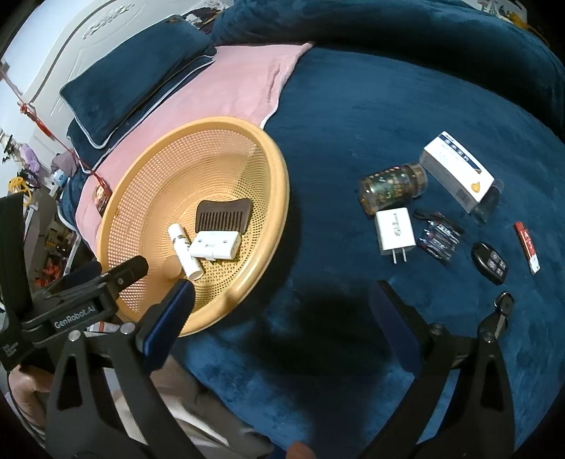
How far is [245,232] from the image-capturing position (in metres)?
0.30

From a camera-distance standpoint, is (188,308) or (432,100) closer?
(188,308)

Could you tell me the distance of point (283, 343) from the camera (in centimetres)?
21.8

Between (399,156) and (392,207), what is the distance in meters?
0.10

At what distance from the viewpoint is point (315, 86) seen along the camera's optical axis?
15.87 inches

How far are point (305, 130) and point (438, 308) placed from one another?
330 mm

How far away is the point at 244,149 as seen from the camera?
26.9cm

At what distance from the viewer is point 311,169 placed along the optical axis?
304 mm

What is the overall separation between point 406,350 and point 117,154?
77.8cm

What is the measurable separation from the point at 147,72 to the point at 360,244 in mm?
854

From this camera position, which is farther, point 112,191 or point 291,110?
point 112,191

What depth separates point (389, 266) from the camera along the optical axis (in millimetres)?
221

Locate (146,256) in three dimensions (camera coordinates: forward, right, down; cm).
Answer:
(30.4, -21.8, 5.0)

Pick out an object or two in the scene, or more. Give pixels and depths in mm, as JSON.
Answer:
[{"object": "blue bed cover", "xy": [353, 117], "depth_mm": 330}]

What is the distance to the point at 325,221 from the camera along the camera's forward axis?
0.27m

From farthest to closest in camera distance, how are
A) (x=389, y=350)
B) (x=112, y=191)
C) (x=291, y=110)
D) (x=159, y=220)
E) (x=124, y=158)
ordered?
(x=124, y=158) → (x=112, y=191) → (x=291, y=110) → (x=159, y=220) → (x=389, y=350)

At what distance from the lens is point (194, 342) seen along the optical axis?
24.7 centimetres

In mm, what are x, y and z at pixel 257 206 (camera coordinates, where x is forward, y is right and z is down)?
(303, -31, -26)
